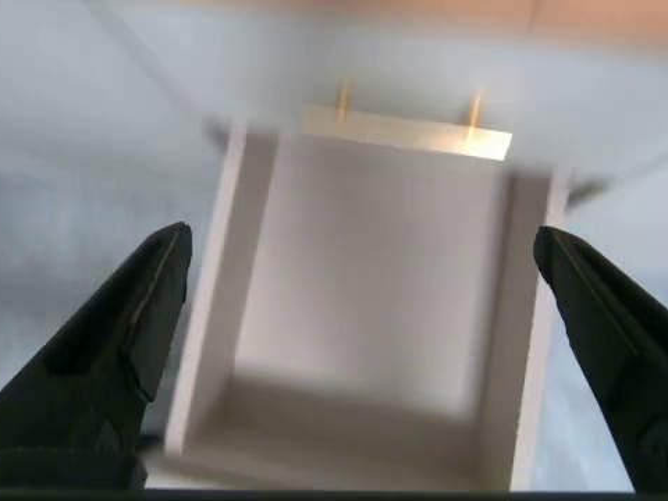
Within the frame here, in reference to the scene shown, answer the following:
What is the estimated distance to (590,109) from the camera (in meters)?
0.298

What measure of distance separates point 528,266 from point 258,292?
0.318 m

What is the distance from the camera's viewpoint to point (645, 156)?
0.356m

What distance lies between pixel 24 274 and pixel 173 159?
68.7 cm

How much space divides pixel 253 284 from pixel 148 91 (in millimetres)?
270

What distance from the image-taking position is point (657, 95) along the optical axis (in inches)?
10.66

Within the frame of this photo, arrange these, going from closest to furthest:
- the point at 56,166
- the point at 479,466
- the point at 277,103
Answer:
1. the point at 277,103
2. the point at 479,466
3. the point at 56,166

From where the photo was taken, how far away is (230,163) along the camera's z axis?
0.436 metres

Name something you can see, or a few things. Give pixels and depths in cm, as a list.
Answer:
- drawer (217,306): 45.9 cm

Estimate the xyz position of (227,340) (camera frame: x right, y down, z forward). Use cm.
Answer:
(-12.3, 10.3, 52.2)

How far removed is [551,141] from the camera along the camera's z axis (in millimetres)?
357

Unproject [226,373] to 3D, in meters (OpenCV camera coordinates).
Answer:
(-0.130, 0.148, 0.543)

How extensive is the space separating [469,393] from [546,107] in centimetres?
36.6

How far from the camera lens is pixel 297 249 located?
0.578 meters

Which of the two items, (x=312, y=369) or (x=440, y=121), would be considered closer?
(x=440, y=121)

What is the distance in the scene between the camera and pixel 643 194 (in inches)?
17.25

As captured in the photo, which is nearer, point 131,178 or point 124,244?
point 131,178

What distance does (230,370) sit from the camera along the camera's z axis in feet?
1.821
